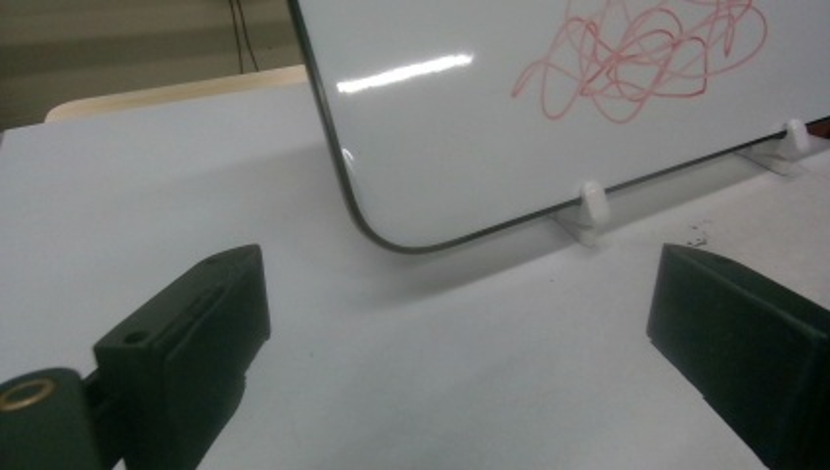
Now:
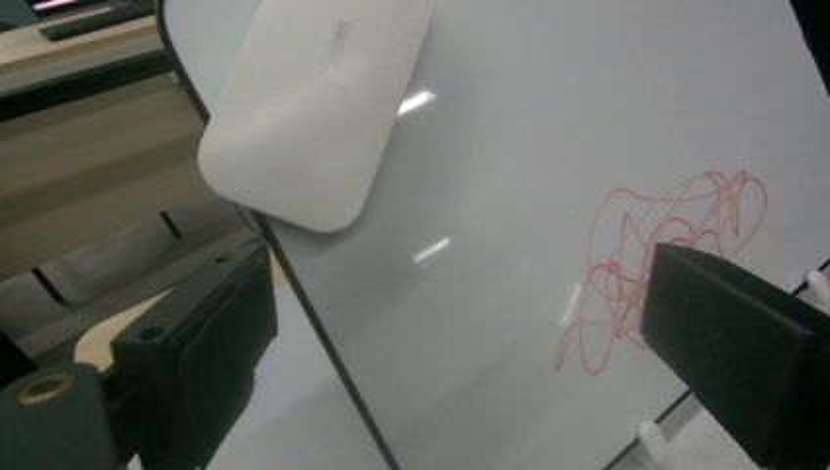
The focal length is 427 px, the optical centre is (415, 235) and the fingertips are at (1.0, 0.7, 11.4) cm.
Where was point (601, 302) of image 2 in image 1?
[572, 54]
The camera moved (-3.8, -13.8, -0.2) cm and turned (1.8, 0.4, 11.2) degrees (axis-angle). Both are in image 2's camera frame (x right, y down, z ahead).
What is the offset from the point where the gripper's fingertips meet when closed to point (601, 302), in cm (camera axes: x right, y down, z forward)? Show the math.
Same point in image 1: (572, 54)
Lens distortion: small
Corrected for the turn = (572, 54) rotated by (-1.8, -0.4, -11.2) degrees = (530, 44)
Shift in y = 44 − 302 = -258 px
Pixels from centre = 44 − 235 = -191 px
Depth = (focal length × move down − pixels from centre × move ahead) ÷ shift = (427 × (-13.8) − (-191) × (-0.2)) ÷ (-258) = (-5892.6 − 38.2) ÷ (-258) = -5930.8 ÷ (-258) = 23.0 cm
Right of the camera = (x − centre x) × depth ÷ focal length = (601 − 415) × 23.0 ÷ 427 = 10.0 cm
Down from the camera = (y − centre y) × depth ÷ focal length = (302 − 235) × 23.0 ÷ 427 = 3.6 cm
From the fingertips = (right, down, depth) − fingertips = (10.0, 3.6, 23.0) − (1.0, 0.7, 11.4) = (9.0, 2.9, 11.6) cm
Is that point where the fingertips would close? no
